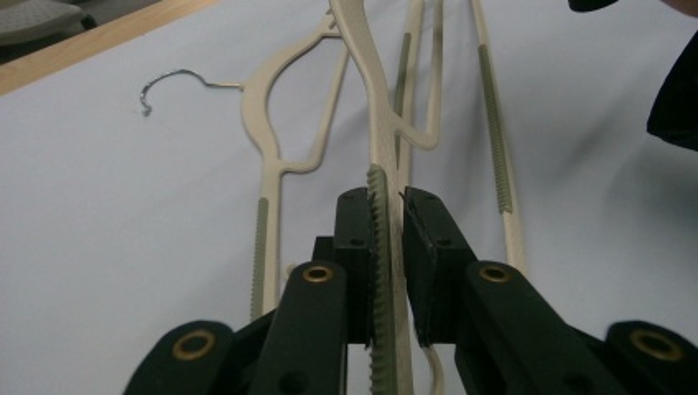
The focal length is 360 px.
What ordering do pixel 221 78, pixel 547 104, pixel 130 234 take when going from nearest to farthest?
1. pixel 130 234
2. pixel 547 104
3. pixel 221 78

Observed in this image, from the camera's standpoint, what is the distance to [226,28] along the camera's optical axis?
1.058 ft

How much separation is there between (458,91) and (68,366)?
10.86 inches

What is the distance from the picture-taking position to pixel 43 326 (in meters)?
0.17

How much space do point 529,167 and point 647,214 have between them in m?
0.06

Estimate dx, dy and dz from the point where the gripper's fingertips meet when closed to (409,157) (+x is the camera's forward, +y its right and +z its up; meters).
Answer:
(0.110, 0.028, 0.033)

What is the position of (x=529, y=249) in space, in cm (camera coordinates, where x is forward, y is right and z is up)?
(18.4, 9.3, -2.7)

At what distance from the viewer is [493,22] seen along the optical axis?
307 millimetres

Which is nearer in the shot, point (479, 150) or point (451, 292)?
point (451, 292)

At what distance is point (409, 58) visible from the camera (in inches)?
11.07

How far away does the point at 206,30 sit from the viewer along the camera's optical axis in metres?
0.32

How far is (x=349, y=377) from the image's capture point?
15.0cm

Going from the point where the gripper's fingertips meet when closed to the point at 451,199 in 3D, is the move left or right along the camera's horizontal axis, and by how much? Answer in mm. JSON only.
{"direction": "right", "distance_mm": 49}

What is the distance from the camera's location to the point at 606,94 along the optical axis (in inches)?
9.69

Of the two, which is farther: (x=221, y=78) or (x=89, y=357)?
(x=221, y=78)

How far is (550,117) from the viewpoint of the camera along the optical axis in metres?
0.24

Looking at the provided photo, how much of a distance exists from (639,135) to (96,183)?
13.59 inches

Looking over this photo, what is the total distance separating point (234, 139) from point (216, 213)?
59 mm

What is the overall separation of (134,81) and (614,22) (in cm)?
39.7

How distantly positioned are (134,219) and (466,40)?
278 millimetres

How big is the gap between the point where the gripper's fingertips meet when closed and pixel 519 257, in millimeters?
105

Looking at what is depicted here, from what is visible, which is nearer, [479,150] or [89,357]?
[89,357]

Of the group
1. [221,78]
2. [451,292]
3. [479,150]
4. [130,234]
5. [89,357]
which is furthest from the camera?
[221,78]

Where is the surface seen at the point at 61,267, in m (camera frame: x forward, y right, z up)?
(0.192, -0.156, -0.038)

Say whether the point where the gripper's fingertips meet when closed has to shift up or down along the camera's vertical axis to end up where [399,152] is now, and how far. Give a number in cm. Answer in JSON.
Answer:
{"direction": "up", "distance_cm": 3.6}

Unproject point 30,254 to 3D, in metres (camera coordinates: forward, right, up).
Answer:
(0.198, -0.178, -0.032)

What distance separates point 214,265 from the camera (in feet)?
0.62
